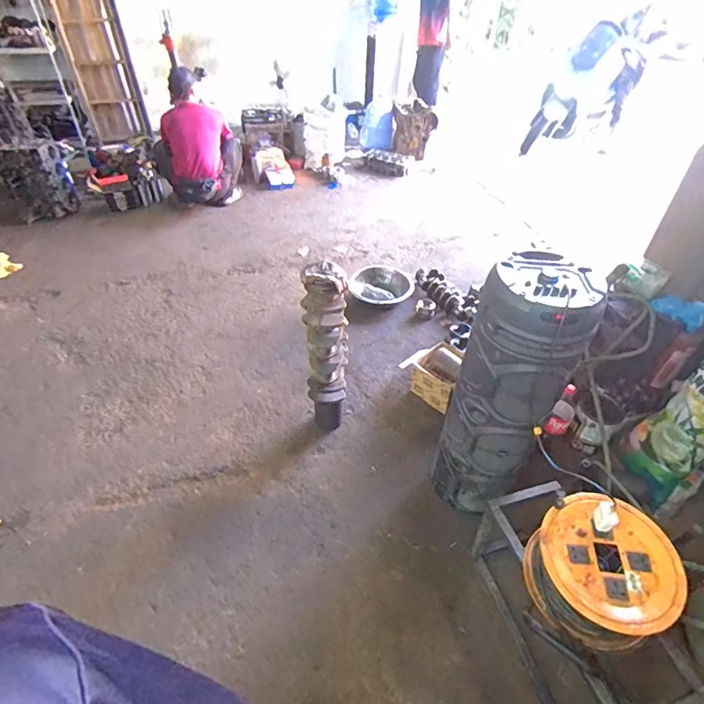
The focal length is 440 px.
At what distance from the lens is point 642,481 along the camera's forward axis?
4.997ft

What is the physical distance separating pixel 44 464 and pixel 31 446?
0.334 feet

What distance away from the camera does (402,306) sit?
2.327 metres

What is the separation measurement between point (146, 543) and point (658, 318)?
193.5 cm

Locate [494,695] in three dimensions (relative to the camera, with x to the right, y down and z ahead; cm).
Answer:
(37.4, 90.1, 115.6)

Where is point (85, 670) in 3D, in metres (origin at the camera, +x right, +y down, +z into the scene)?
(-0.088, 0.105, 0.145)

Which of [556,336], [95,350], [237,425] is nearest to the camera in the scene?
[556,336]

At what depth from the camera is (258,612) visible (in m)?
1.310

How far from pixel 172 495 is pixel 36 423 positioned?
679 millimetres

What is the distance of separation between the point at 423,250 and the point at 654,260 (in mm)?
1308

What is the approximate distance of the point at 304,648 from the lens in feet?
4.131

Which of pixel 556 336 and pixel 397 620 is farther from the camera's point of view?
pixel 397 620

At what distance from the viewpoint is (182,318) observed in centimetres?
221.2

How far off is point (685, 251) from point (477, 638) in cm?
151.5

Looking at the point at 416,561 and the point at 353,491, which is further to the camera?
the point at 353,491

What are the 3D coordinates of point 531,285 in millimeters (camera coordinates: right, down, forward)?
(410, -151, 1004)

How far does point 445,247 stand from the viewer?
2785 mm

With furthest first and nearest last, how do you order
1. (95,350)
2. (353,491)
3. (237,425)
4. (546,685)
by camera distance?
(95,350)
(237,425)
(353,491)
(546,685)

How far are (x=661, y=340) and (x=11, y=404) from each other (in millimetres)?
2518

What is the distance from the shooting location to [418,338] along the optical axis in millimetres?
2189

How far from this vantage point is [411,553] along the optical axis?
144.4 centimetres

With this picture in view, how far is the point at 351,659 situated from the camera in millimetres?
1245

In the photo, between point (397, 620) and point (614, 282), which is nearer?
point (397, 620)
